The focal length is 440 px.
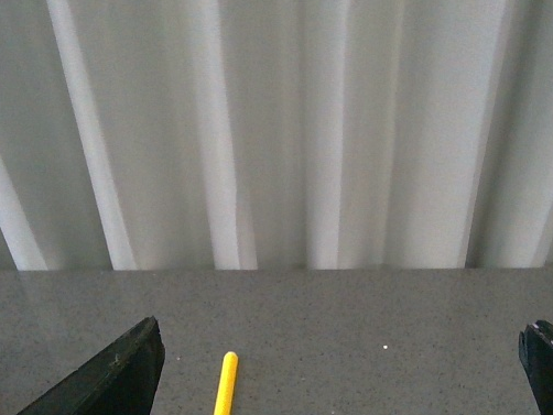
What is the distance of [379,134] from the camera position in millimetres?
589

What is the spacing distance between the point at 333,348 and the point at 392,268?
0.234m

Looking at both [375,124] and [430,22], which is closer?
[430,22]

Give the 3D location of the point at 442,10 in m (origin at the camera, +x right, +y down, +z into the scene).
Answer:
(0.188, -0.223, 0.498)

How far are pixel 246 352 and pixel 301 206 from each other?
9.53 inches

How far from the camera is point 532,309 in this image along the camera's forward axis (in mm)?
538

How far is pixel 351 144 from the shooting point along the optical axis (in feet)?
1.843

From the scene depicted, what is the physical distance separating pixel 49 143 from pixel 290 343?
1.421ft

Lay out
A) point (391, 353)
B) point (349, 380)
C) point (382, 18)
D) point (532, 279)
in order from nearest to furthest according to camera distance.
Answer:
point (349, 380)
point (391, 353)
point (382, 18)
point (532, 279)

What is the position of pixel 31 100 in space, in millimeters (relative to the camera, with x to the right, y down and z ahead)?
(-321, -140, 598)

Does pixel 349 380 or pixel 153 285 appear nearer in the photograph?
pixel 349 380

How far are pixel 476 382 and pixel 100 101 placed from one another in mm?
536

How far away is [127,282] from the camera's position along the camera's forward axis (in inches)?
25.08

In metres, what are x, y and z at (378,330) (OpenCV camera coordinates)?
(0.123, 0.149, 0.516)

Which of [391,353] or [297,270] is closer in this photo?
[391,353]

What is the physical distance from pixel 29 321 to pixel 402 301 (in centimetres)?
48.5

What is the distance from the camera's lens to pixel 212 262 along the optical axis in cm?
69.7

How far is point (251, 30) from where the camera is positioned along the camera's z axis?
52.8 cm

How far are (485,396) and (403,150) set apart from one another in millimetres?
326

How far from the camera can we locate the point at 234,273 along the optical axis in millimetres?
650

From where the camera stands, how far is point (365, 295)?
583 millimetres

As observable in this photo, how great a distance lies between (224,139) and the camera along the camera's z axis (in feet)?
1.828

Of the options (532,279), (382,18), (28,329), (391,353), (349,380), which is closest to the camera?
(349,380)
